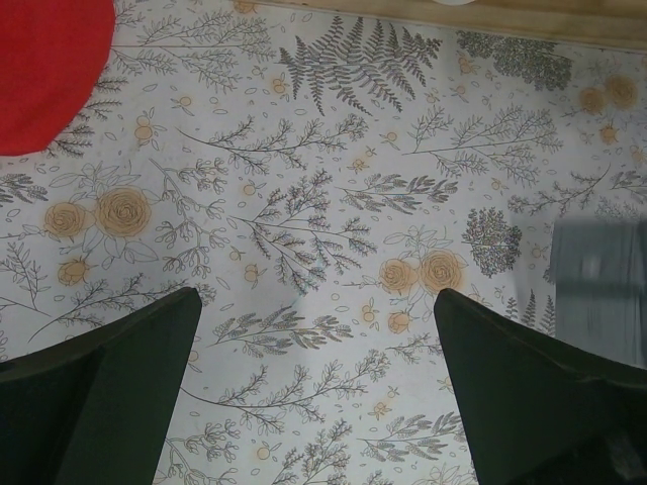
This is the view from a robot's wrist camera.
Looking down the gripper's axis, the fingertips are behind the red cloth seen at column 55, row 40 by 21.2cm.
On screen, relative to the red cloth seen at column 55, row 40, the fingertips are lower.
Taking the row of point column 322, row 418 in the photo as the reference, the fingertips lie above it.
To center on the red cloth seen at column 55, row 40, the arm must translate left.
